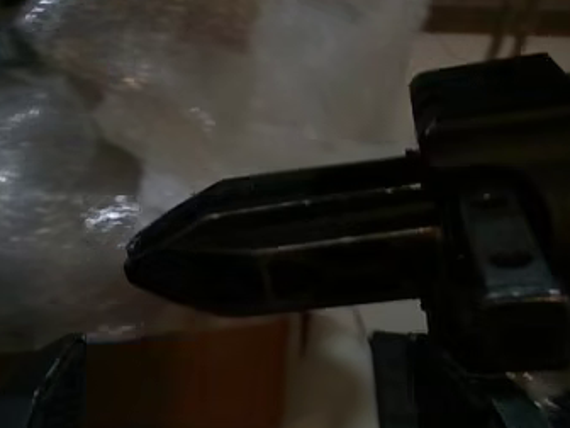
> How much further away from here is pixel (323, 418) than pixel (78, 221)? Reply in plain English.
Just about 33.2 centimeters.
> Pixel (569, 318) closer than 7.4 centimeters to the lens? Reply YES or NO.
NO
> How much distance lies between pixel (443, 354) and pixel (569, 318), point to point? Reply in plain English.
approx 2.0 centimeters
